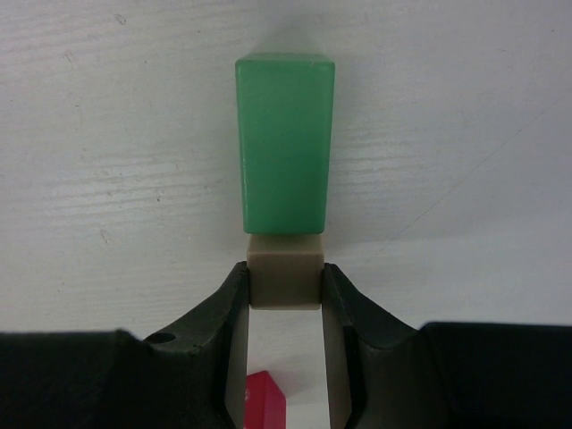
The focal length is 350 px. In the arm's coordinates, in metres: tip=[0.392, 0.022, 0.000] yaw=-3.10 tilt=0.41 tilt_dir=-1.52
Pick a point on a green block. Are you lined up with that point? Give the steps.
Green block: pixel (284, 89)
Going straight down, the gripper lands at: (289, 262)
Error right in the image ~ 0.000 m
Error up in the image ~ 0.071 m
Image right, in the arm's axes = (cos(yaw), sin(yaw)) = (cos(-3.10), sin(-3.10)) = (-0.999, -0.042)
Image up, in the arm's axes = (-sin(yaw), cos(yaw)) = (0.042, -0.999)
Move = error right * image right + error up * image up = 0.000 * (-0.999, -0.042) + 0.071 * (0.042, -0.999) = (0.003, -0.071) m
New position = tip + move = (0.392, 0.022) + (0.003, -0.071) = (0.395, -0.049) m
Length of the move = sqrt(0.003**2 + (-0.071)**2) = 0.071 m
Lined up (within 0.02 m)? 0.071 >= 0.02, so no
